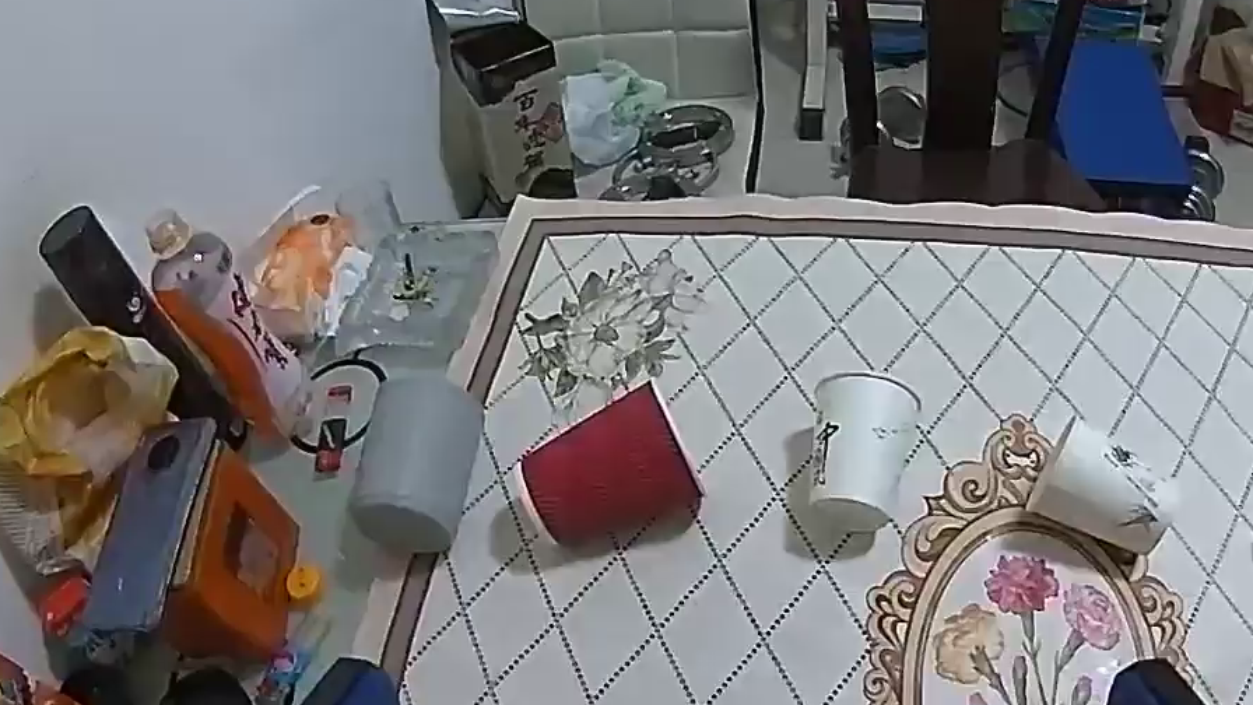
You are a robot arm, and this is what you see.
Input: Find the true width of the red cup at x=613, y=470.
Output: 7.8 cm
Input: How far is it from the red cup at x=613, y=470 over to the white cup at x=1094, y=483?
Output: 30.6 cm
